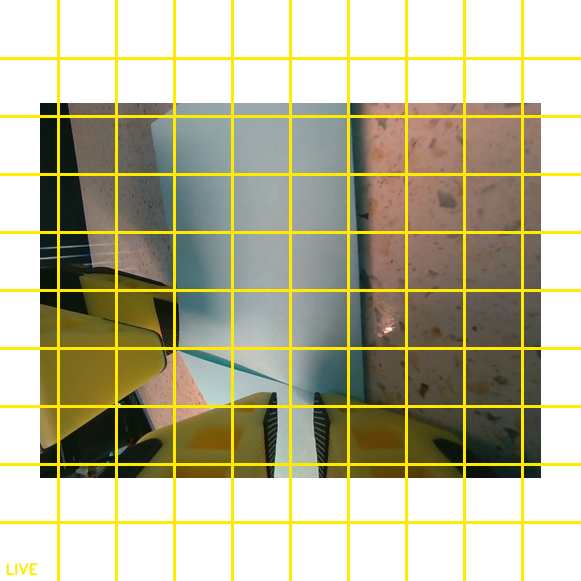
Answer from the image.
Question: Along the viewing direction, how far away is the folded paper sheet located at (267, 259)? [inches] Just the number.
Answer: 4.1

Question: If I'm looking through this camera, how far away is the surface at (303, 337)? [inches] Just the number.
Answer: 3.8

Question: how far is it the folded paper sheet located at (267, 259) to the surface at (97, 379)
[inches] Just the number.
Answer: 2.6

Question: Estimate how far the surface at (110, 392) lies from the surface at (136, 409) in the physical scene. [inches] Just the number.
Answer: 12.7

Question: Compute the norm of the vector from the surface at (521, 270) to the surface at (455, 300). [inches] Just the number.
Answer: 0.5

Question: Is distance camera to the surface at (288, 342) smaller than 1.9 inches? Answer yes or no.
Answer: no

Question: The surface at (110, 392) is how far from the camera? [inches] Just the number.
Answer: 3.9

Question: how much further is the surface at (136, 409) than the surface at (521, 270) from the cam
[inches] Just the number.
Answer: 12.6

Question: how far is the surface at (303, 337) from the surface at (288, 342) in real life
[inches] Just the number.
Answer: 0.3

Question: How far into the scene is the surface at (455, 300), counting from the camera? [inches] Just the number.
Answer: 2.4

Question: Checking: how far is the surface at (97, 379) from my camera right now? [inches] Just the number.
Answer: 3.8

